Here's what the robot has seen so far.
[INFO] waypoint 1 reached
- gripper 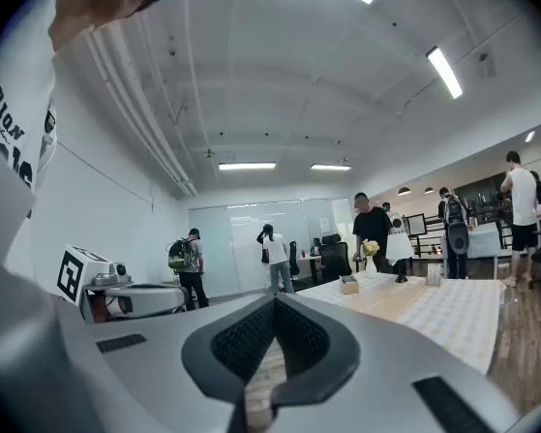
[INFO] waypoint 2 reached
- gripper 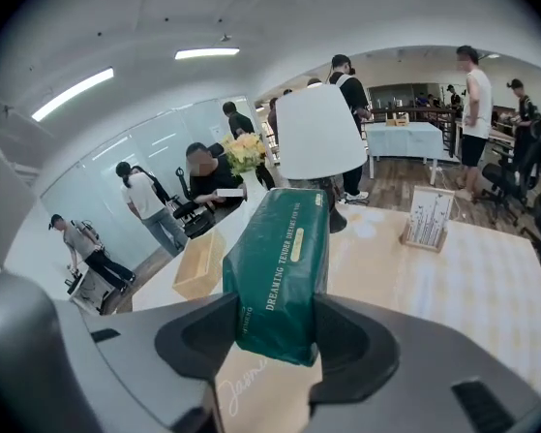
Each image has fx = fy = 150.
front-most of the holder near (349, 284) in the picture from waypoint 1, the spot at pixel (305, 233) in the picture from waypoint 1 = holder near (349, 284) in the picture from waypoint 1
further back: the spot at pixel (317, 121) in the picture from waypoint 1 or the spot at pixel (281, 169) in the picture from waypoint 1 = spot at pixel (281, 169) in the picture from waypoint 1
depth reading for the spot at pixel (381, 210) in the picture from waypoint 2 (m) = 0.40
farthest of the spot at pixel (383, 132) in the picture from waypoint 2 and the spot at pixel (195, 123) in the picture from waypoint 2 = spot at pixel (195, 123) in the picture from waypoint 2
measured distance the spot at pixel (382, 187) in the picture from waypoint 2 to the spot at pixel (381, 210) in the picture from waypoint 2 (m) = 1.79
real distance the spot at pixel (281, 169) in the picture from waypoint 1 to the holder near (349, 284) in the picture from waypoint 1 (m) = 4.06
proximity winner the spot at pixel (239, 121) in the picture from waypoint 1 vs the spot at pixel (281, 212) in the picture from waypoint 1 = spot at pixel (239, 121) in the picture from waypoint 1
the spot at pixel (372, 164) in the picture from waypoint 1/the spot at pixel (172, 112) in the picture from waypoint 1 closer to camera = spot at pixel (172, 112) in the picture from waypoint 1
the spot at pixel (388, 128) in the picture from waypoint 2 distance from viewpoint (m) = 1.42
